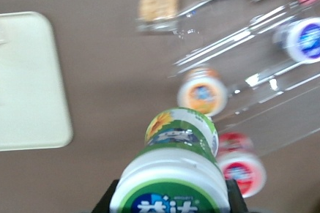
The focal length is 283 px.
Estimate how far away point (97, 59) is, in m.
0.529
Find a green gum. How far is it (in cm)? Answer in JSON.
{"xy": [170, 207], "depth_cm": 11.9}
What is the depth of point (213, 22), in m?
0.503
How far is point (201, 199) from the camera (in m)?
0.117
